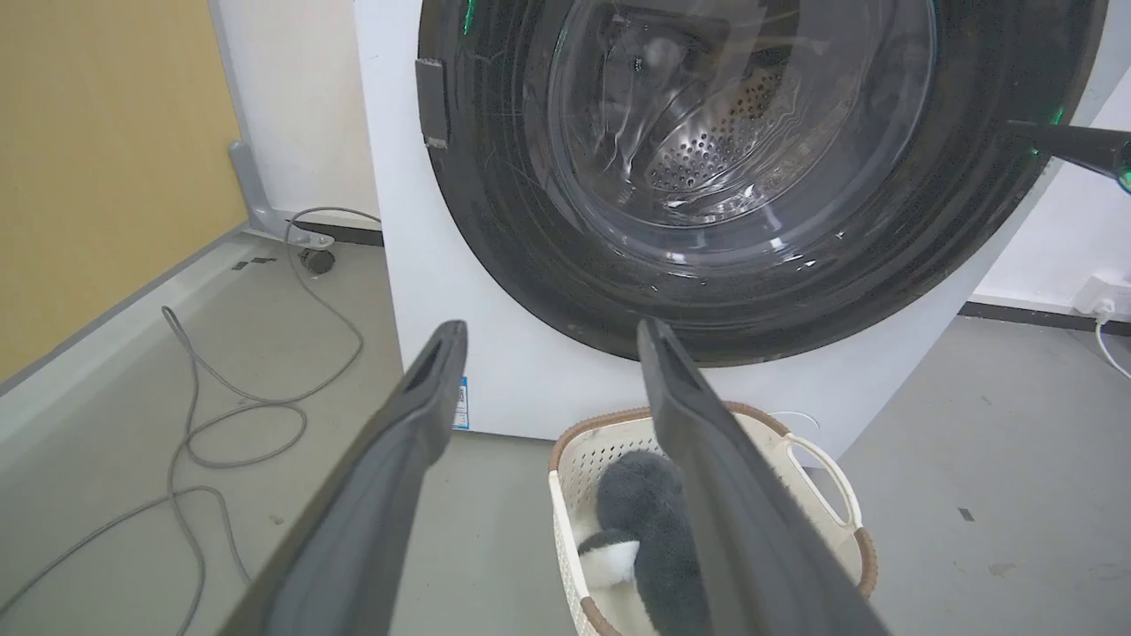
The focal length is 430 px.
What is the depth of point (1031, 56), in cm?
27.3
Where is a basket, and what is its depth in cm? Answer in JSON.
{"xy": [606, 435], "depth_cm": 51.5}
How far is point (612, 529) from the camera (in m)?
0.483
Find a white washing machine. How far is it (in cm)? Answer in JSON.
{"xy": [728, 166], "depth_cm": 41.7}
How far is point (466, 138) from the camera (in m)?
0.345
